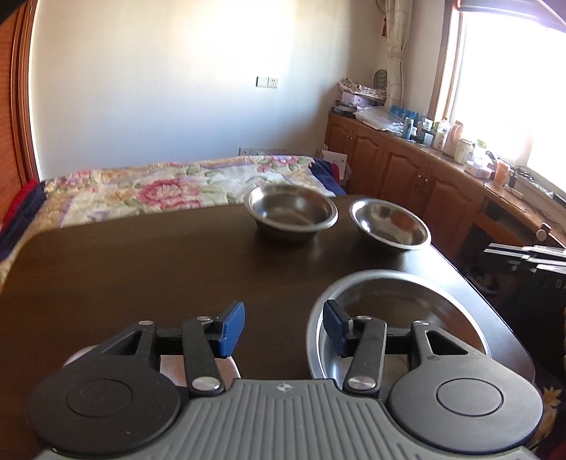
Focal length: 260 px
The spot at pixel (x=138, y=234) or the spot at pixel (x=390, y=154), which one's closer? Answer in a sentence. Between the spot at pixel (x=390, y=154) and the spot at pixel (x=138, y=234), the lens is nearest to the spot at pixel (x=138, y=234).
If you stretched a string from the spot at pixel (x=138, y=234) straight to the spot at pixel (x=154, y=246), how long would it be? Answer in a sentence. From the spot at pixel (x=138, y=234) to the spot at pixel (x=154, y=246) it is 4.1 cm.
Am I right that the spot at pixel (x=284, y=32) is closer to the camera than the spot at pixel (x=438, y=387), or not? no
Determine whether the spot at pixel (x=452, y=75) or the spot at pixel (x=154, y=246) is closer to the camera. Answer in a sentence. For the spot at pixel (x=452, y=75) versus the spot at pixel (x=154, y=246), closer to the camera is the spot at pixel (x=154, y=246).
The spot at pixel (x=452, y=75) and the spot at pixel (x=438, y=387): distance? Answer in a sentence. Going straight from the spot at pixel (x=452, y=75) to the spot at pixel (x=438, y=387) covers 214.9 cm.
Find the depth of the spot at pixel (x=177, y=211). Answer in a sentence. The spot at pixel (x=177, y=211) is at a depth of 39.3 cm.
